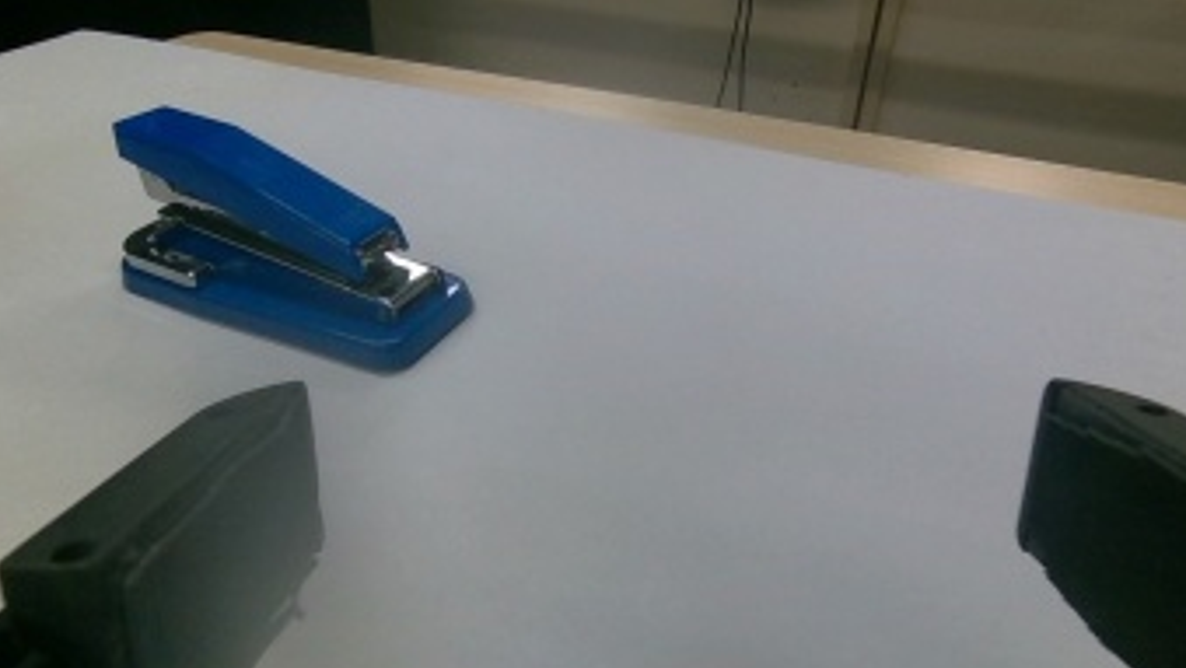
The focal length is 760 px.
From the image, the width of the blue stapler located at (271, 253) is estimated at 5.6 cm.
